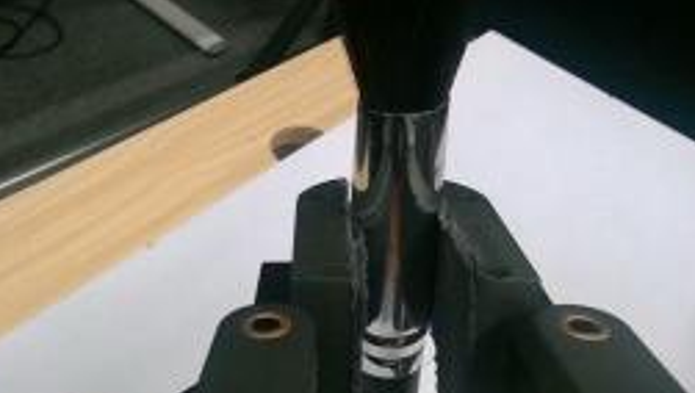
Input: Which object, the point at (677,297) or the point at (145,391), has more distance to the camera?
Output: the point at (677,297)
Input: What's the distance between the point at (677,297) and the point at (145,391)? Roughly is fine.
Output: 32 centimetres
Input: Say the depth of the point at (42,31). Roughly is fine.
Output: 156 centimetres
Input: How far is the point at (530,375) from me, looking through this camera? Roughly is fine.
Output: 7 centimetres
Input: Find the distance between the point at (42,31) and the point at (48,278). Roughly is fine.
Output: 146 centimetres
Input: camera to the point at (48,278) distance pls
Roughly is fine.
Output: 33 centimetres
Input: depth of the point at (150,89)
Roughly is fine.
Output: 148 centimetres
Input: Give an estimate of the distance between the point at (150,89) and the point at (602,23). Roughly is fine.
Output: 116 centimetres
